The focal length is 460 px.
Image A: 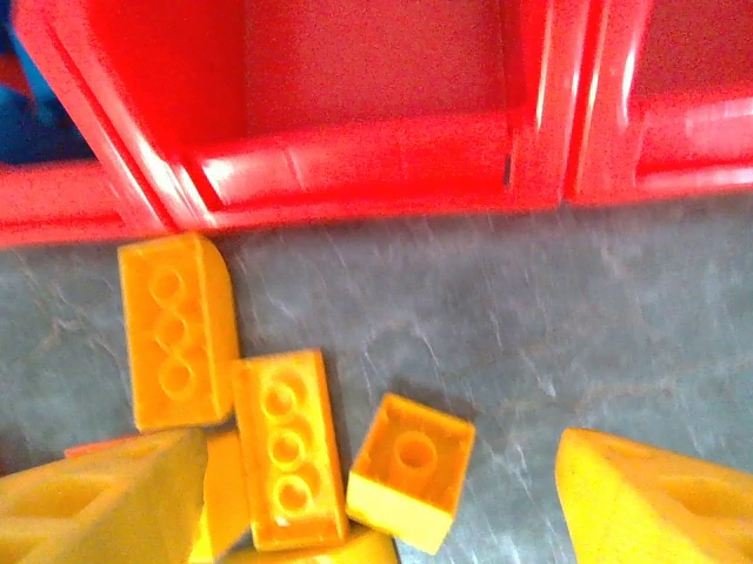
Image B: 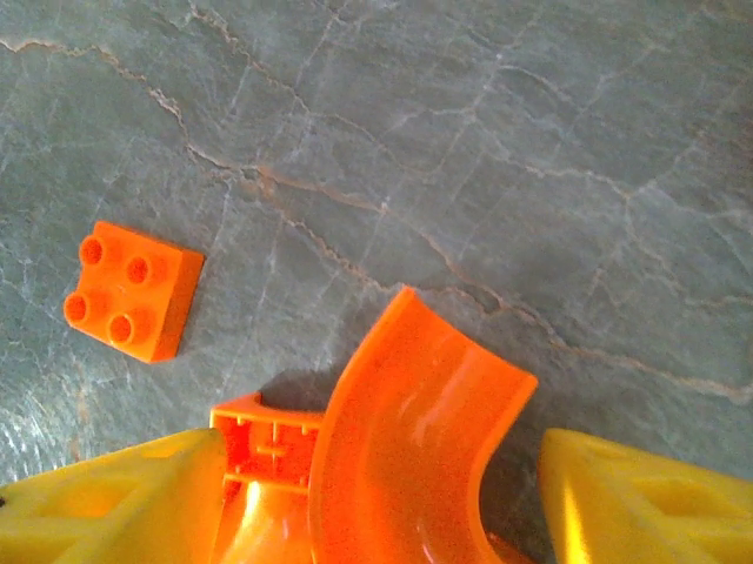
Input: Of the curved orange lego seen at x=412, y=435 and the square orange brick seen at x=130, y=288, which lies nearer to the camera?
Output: curved orange lego
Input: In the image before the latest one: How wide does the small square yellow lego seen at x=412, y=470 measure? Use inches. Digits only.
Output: 1.3
